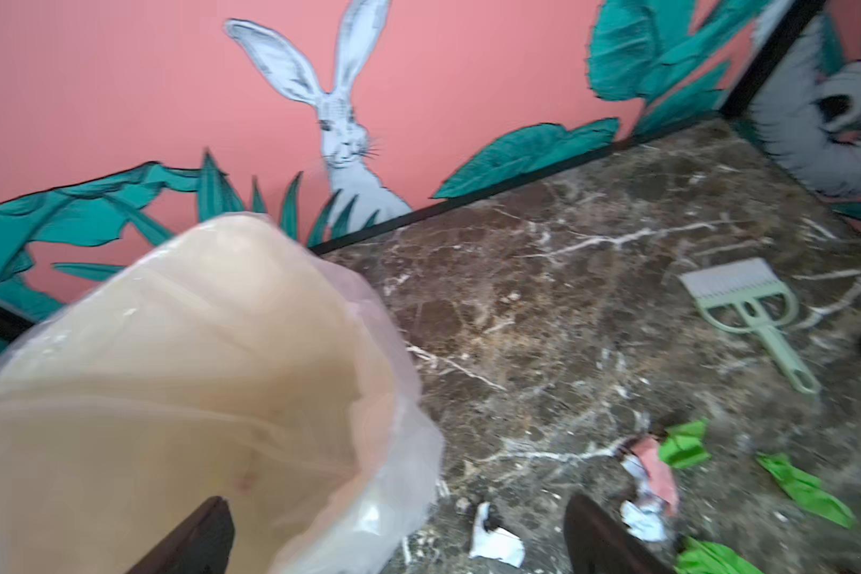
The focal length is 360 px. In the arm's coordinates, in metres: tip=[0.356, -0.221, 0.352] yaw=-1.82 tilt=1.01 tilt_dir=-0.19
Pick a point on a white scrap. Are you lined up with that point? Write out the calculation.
White scrap: at (495, 543)
Spot straight below the gripper: (423, 534)
Gap right in the image ≈ 0.072 m
Gap up in the image ≈ -0.008 m
Image right, in the arm's axes = (cos(yaw), sin(yaw)) = (cos(-1.82), sin(-1.82)) = (-0.247, -0.969)
Image up, in the arm's axes = (-sin(yaw), cos(yaw)) = (0.969, -0.247)
Move = gap right × image right + gap up × image up = 0.072 × (-0.247, -0.969) + (-0.008) × (0.969, -0.247) = (-0.026, -0.068) m
Target = tip + move = (0.356, -0.221) + (-0.026, -0.068) = (0.330, -0.289) m
Length of the move = √((-0.026)² + (-0.068)²) = 0.073 m
Lined up (within 0.02 m)? 0.073 ≥ 0.02, so no
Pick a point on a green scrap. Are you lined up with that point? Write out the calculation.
Green scrap: at (709, 566)
Spot straight below the gripper: (423, 534)
Gap right in the image ≈ 0.259 m
Gap up in the image ≈ -0.027 m
Image right, in the arm's axes = (cos(yaw), sin(yaw)) = (cos(-1.82), sin(-1.82)) = (-0.247, -0.969)
Image up, in the arm's axes = (-sin(yaw), cos(yaw)) = (0.969, -0.247)
Move = gap right × image right + gap up × image up = 0.259 × (-0.247, -0.969) + (-0.027) × (0.969, -0.247) = (-0.090, -0.244) m
Target = tip + move = (0.356, -0.221) + (-0.090, -0.244) = (0.266, -0.465) m
Length of the move = √((-0.090)² + (-0.244)²) = 0.260 m
Lined up (within 0.02 m)? 0.260 ≥ 0.02, so no
